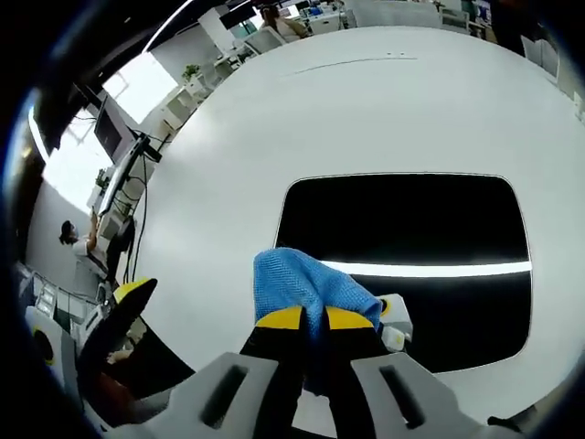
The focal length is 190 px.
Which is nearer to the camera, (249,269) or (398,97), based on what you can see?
(249,269)

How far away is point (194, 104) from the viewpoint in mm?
3086

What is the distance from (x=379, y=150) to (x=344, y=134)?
51 mm

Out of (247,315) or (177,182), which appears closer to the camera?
(247,315)

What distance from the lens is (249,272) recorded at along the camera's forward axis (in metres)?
0.172

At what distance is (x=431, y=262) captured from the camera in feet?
0.368

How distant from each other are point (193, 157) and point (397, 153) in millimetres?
383

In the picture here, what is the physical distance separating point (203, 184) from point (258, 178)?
0.386 feet

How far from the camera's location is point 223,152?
0.296m

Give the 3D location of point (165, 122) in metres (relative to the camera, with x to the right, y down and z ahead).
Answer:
(-3.158, -2.315, 3.179)

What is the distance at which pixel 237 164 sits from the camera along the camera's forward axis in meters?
0.259

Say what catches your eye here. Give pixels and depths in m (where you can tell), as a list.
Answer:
- blue cloth [297,288]: 0.110 m
- mirror [410,229]
- table [302,119]: 0.250 m

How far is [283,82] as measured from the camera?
1.174ft

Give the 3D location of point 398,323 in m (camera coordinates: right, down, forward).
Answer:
(0.063, 0.067, 0.103)

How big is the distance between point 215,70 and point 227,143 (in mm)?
3498

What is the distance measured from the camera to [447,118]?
0.525 feet

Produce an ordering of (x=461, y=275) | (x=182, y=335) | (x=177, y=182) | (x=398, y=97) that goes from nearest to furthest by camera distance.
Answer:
(x=461, y=275), (x=182, y=335), (x=398, y=97), (x=177, y=182)

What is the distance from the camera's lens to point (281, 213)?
0.184 meters
